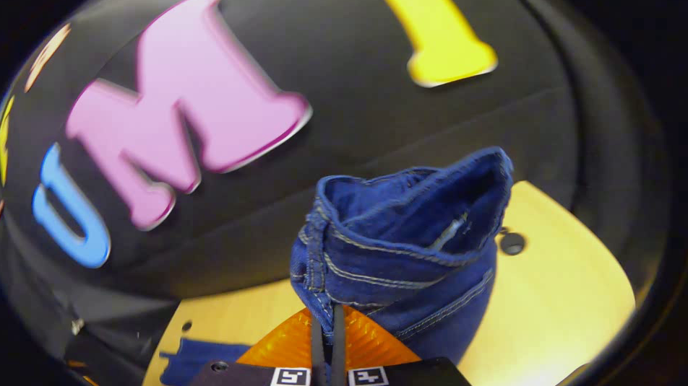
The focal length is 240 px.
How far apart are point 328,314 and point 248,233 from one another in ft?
1.192

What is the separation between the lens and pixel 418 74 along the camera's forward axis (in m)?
0.304

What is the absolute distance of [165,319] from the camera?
0.539 metres

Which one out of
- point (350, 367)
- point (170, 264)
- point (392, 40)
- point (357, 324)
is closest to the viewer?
point (350, 367)

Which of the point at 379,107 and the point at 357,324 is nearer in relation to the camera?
the point at 357,324

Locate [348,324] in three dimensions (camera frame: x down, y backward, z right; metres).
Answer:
(0.076, -0.101, 0.004)

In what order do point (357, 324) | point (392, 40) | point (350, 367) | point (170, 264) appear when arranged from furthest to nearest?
point (170, 264), point (392, 40), point (357, 324), point (350, 367)

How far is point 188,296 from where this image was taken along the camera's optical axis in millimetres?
545

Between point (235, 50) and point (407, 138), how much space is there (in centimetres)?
31.1

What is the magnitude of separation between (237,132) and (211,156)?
68 mm

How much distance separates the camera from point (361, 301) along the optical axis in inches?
4.76

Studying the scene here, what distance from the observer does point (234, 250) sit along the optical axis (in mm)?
445

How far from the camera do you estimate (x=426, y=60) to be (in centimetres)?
29.2

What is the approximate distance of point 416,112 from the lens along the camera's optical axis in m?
0.341

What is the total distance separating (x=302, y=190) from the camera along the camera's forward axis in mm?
389

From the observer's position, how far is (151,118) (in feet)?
0.903

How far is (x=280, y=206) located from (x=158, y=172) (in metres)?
0.251

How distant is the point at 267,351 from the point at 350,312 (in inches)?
2.13

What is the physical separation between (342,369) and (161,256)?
0.626m

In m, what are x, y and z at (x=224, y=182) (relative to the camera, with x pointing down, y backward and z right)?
(-0.022, -0.369, -0.210)

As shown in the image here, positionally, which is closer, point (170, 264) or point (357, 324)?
point (357, 324)

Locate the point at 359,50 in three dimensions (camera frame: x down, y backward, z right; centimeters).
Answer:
(-24.0, -28.1, 2.9)
